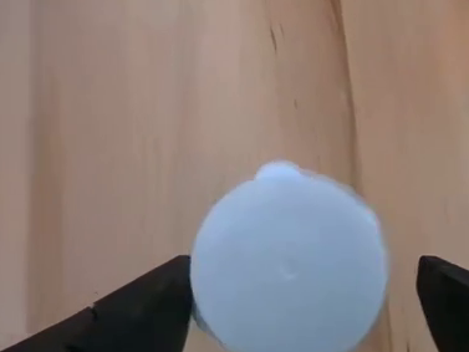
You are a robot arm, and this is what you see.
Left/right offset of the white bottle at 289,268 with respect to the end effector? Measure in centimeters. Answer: left: 0.7
